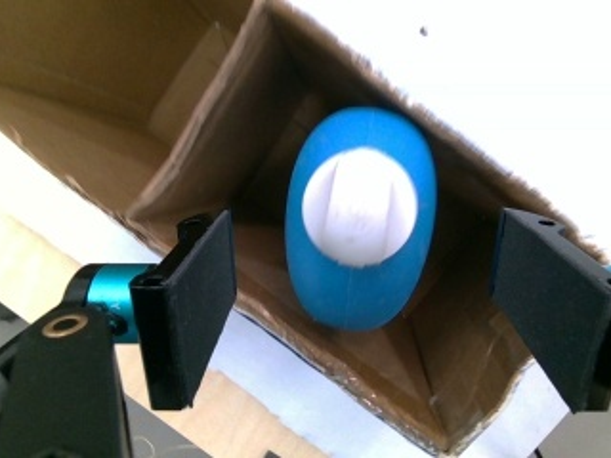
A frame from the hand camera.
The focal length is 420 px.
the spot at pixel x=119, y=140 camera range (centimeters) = 24.3
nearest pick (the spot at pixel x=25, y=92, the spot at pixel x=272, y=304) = spot at pixel x=272, y=304
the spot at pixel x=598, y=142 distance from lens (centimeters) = 27.8
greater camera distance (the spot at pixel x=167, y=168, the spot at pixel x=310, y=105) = spot at pixel x=310, y=105
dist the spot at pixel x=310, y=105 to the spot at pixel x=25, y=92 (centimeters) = 16.7
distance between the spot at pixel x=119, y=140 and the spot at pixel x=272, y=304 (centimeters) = 14.5
